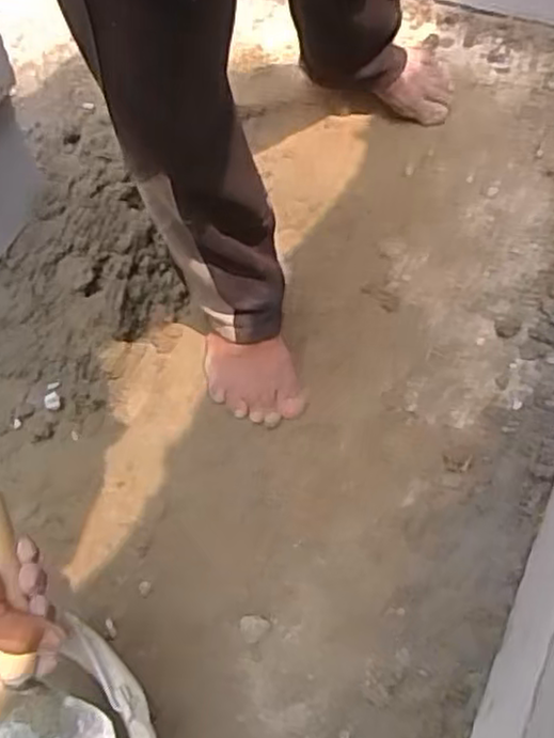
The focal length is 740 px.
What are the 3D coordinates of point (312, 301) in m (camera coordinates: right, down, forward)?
(0.045, -0.087, 0.966)

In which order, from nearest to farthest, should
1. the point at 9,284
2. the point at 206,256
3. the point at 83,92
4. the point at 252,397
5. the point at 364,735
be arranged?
the point at 364,735 < the point at 206,256 < the point at 252,397 < the point at 9,284 < the point at 83,92

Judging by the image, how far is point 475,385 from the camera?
904mm

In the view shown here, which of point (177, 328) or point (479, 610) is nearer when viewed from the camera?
point (479, 610)

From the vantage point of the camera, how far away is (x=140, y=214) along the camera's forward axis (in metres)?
0.962

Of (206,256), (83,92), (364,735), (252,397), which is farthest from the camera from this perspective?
(83,92)

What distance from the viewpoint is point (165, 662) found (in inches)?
29.97

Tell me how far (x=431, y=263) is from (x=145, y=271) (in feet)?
1.234

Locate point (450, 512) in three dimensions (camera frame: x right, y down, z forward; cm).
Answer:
(19.4, 16.0, 82.9)

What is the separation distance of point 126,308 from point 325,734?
1.729ft

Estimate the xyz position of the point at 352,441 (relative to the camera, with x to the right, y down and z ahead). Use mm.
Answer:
(89, 85, 873)

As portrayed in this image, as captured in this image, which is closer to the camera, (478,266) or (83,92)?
(478,266)

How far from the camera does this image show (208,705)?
747 millimetres

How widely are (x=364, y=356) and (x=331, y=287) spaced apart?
0.109 meters

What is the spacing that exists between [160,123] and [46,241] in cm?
44.9

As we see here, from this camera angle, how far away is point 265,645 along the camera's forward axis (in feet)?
2.517

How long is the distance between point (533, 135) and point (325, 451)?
0.574 metres

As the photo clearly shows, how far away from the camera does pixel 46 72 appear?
119.9 centimetres

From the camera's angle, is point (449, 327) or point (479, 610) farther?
point (449, 327)

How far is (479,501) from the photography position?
2.721 ft

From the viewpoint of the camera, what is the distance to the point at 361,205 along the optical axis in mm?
1044

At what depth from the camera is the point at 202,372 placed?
929mm

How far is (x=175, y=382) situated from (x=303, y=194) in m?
0.337
